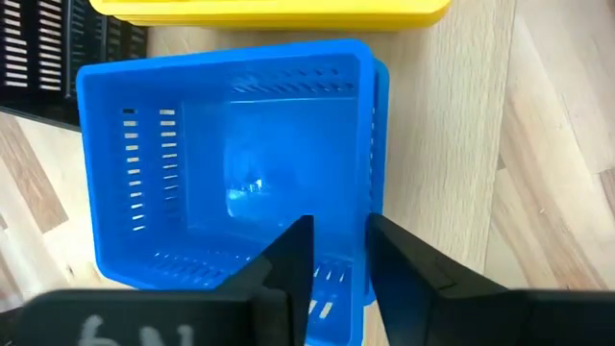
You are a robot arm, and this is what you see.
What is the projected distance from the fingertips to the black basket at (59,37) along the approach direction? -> 20.5cm
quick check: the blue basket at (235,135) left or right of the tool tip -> Left
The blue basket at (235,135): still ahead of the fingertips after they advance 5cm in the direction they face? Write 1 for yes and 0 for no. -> 1
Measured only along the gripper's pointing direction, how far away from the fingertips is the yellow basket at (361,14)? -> 3.0cm
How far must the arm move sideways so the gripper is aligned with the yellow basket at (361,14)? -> 0.8cm right
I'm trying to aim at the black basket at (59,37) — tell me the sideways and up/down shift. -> 23.7cm left / 7.4cm up
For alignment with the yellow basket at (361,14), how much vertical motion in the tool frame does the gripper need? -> 7.1cm up
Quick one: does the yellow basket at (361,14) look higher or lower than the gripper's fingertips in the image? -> Higher
